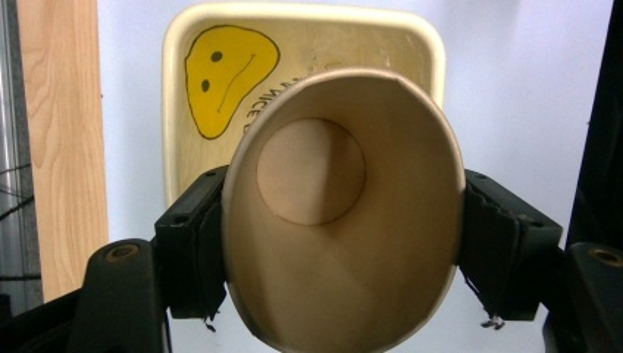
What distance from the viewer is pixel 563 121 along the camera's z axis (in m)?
0.321

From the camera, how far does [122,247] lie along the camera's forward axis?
0.069 metres

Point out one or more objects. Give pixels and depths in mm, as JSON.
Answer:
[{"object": "cup", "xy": [341, 211], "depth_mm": 166}]

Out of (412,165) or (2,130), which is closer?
(412,165)

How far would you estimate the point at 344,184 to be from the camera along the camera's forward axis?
0.535 ft

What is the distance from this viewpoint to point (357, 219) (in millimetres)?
155

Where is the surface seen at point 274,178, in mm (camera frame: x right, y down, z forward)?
(-19, 1, 161)

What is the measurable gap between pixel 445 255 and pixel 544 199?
0.323 meters

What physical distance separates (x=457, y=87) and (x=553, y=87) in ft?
0.312

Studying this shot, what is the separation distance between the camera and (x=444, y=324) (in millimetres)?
360

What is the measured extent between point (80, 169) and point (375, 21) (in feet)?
1.149

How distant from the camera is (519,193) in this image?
33.4 cm

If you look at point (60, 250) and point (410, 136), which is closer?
point (410, 136)

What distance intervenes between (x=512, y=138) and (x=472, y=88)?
6.7cm

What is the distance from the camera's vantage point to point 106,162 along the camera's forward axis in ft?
1.111

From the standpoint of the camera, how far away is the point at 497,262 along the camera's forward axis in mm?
73

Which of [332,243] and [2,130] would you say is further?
[2,130]

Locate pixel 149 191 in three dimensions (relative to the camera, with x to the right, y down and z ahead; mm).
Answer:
(-175, 16, 343)
